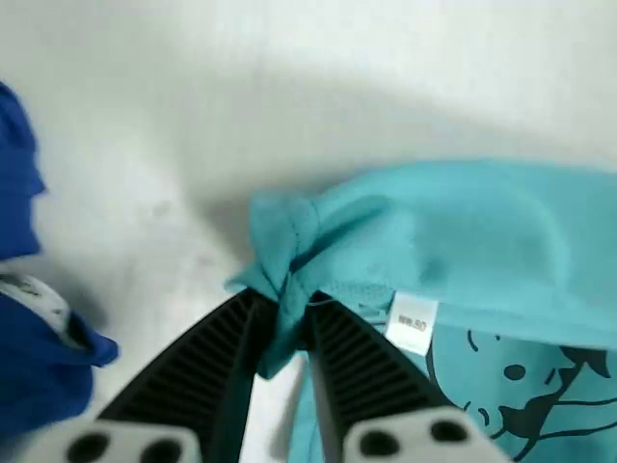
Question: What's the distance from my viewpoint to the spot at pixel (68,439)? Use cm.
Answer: approximately 7.1 centimetres

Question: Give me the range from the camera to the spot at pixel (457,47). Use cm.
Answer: approximately 18.1 centimetres

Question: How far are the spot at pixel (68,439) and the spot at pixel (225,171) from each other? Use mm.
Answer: approximately 137 millimetres

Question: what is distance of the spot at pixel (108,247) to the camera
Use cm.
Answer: approximately 20.3 centimetres

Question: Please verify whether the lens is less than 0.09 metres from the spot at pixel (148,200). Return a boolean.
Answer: false

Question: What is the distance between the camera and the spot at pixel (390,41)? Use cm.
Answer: approximately 18.0 centimetres

